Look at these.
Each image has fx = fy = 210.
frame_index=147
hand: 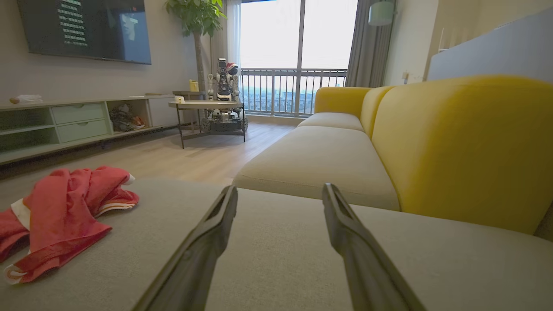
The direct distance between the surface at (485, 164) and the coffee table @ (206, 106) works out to 2.19 meters.
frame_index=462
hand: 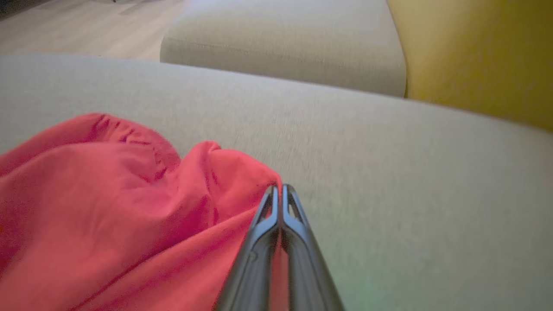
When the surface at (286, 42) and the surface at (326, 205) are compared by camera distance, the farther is the surface at (286, 42).
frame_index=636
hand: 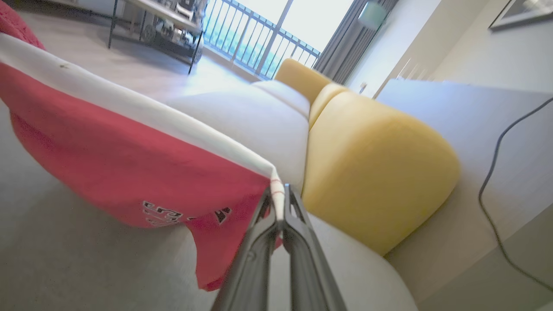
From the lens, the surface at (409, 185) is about 0.56 meters away.
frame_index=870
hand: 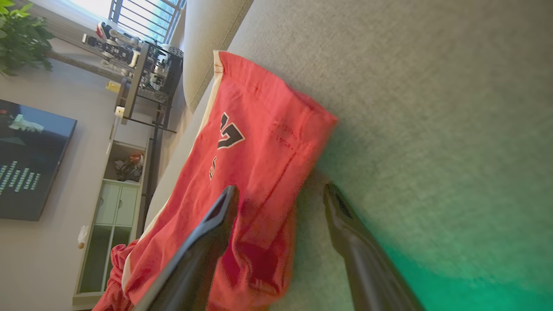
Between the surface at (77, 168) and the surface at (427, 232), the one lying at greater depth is the surface at (77, 168).
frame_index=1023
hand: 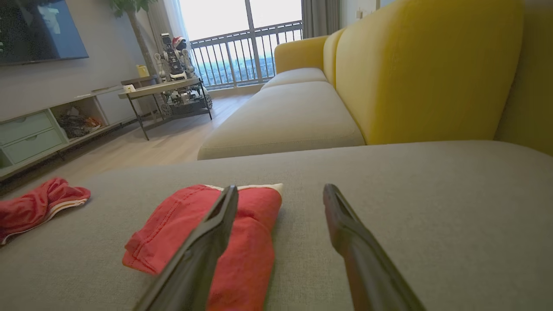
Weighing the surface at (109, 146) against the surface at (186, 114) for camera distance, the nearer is the surface at (109, 146).
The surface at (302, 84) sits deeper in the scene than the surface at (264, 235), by 1.22 meters.
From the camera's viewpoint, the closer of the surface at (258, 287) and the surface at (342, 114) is the surface at (258, 287).
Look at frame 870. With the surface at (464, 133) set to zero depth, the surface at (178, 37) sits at 3.31 meters.
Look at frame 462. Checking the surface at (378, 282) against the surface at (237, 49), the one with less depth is the surface at (378, 282).
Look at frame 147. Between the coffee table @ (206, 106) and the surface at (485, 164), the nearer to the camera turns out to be the surface at (485, 164).
